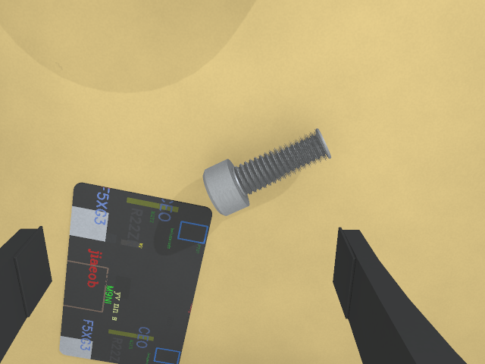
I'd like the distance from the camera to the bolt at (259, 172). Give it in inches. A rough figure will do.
Estimated at 6 in.
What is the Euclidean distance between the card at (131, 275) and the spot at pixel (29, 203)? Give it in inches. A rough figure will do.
I get 2 in.
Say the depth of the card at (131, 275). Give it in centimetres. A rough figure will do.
Looks like 18 cm.
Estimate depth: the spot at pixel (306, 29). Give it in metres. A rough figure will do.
0.15 m, roughly.
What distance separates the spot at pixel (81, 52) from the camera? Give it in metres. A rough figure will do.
I'd say 0.15 m.
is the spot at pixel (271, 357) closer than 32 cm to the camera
yes
